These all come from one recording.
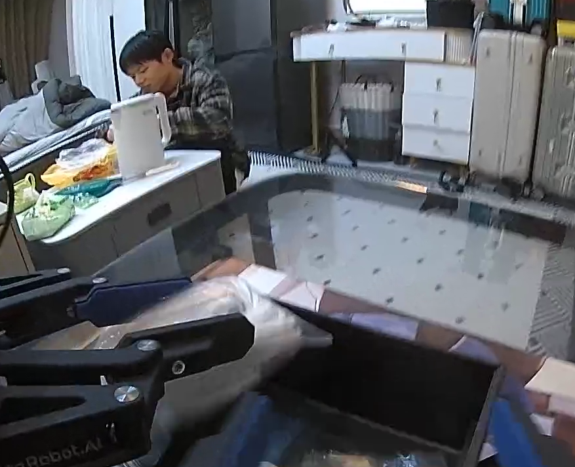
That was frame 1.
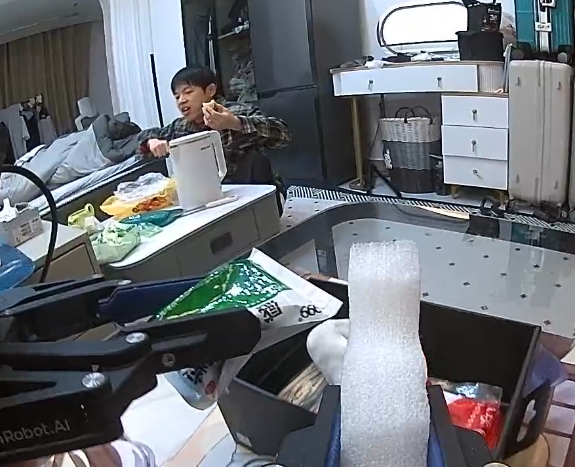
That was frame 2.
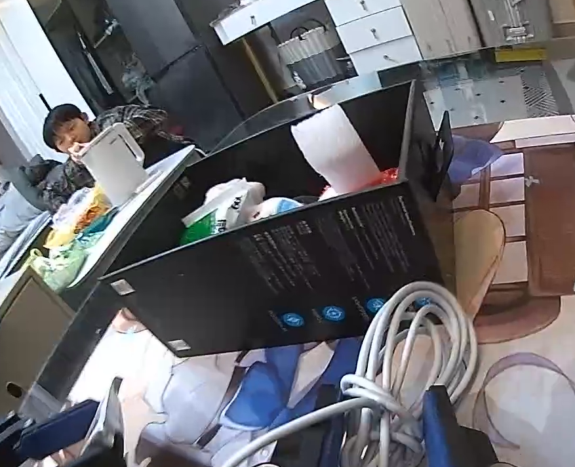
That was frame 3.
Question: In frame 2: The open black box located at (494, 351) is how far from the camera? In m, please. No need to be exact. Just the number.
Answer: 0.2

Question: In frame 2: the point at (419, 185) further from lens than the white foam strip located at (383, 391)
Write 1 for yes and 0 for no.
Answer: 1

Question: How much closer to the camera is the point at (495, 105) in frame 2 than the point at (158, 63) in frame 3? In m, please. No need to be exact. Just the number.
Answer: 0.7

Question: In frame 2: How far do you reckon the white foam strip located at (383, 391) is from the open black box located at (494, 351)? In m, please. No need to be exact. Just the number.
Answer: 0.2

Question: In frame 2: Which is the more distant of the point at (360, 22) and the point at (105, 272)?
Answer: point at (360, 22)

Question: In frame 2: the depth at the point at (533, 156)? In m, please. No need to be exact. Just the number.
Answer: 1.6

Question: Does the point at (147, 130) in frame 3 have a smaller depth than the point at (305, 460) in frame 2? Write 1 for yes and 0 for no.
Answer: 0

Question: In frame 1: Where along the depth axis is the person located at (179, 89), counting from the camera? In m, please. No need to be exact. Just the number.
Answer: 1.5

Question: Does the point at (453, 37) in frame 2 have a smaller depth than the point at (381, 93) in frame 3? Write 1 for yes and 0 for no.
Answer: 0

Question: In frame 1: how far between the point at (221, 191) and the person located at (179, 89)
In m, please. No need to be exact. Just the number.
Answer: 0.6

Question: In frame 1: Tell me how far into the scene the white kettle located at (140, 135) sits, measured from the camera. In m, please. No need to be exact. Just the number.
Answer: 1.1

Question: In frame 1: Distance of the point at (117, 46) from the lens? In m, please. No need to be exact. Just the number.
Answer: 2.9

